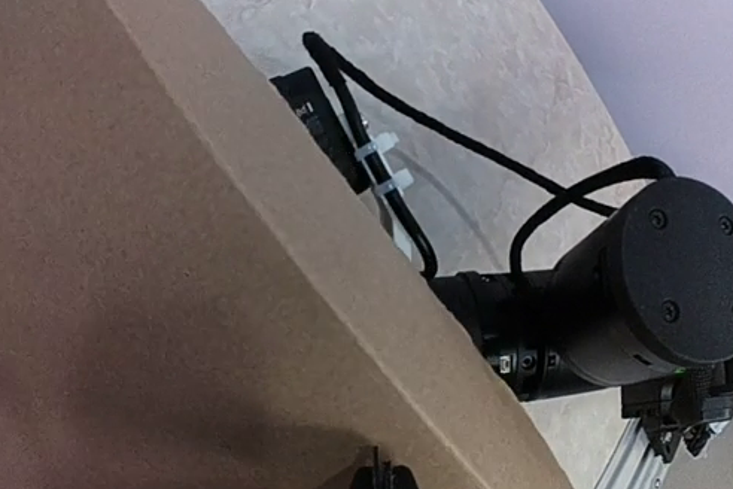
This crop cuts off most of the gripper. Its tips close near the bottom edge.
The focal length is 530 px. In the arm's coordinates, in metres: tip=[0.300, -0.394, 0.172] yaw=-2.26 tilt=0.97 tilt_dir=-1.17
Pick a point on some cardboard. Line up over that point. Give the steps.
Cardboard: pixel (163, 331)
Where the gripper would land: (184, 442)
Gap right in the image ≈ -0.042 m
Gap up in the image ≈ 0.028 m
Image right, in the arm's axes = (cos(yaw), sin(yaw)) = (cos(-2.26), sin(-2.26)) = (-0.636, -0.772)
Image up, in the arm's axes = (-sin(yaw), cos(yaw)) = (0.772, -0.636)
Move = gap right × image right + gap up × image up = -0.042 × (-0.636, -0.772) + 0.028 × (0.772, -0.636) = (0.048, 0.015) m
New position = tip + move = (0.300, -0.394) + (0.048, 0.015) = (0.348, -0.379) m
Length of the move = √(0.048² + 0.015²) = 0.050 m
Lined up before moving (within 0.02 m)? 0.050 ≥ 0.02, so no
